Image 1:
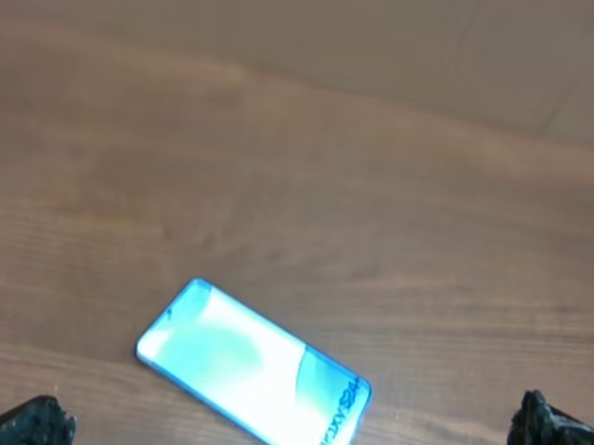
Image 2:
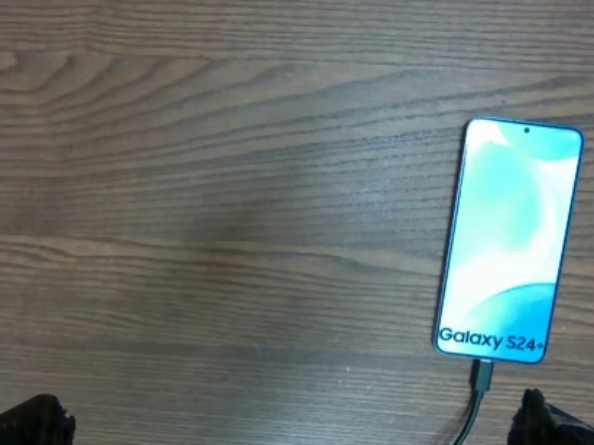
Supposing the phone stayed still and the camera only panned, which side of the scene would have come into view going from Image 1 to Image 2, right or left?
Left
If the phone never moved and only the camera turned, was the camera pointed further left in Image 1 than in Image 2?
No
